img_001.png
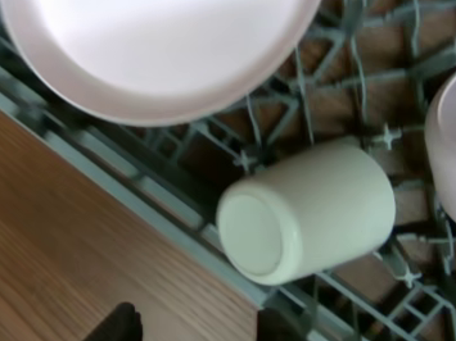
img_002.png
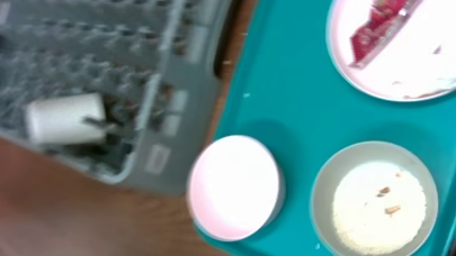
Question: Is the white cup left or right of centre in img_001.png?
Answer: Right.

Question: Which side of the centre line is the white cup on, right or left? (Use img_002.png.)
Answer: Left.

